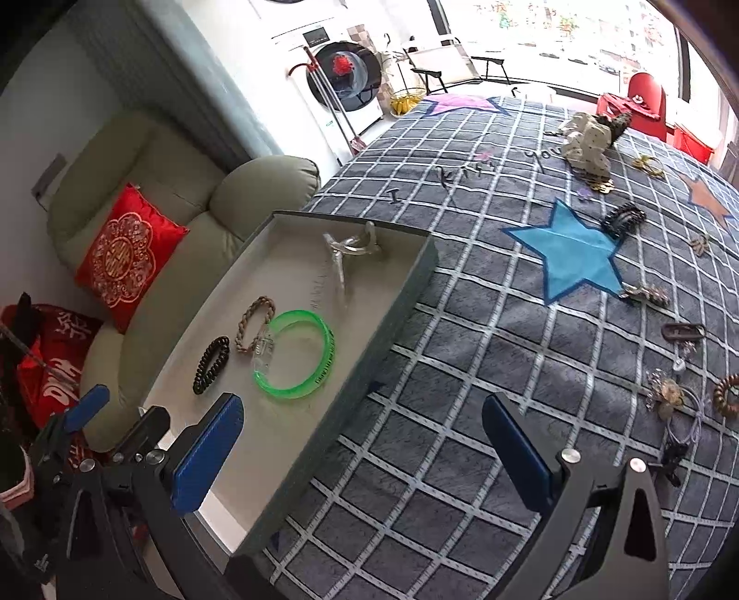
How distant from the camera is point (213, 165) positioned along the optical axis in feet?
2.830

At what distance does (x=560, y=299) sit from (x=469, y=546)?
0.614ft

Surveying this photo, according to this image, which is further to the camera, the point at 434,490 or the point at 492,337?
the point at 492,337

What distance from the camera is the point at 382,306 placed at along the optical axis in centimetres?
22.9

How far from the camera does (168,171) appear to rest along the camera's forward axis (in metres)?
0.763

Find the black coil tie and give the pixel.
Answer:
(210, 364)

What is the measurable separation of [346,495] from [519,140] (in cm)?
44.8

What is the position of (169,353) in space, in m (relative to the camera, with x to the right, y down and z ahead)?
(-0.216, 0.043, 0.266)

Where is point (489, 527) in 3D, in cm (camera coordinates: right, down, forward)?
(7.8, 13.0, 12.5)

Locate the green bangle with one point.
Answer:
(293, 353)

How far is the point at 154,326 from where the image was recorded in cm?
55.2

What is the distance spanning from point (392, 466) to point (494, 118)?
19.48 inches

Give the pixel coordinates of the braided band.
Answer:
(255, 323)

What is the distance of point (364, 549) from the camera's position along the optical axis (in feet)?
0.464

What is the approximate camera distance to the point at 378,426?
0.186 m

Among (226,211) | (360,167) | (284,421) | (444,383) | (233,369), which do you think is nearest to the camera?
(444,383)

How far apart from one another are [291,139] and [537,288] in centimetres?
107.4

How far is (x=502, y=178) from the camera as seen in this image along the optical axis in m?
0.263

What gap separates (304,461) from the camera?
0.162 metres

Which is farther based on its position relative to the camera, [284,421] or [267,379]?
[267,379]
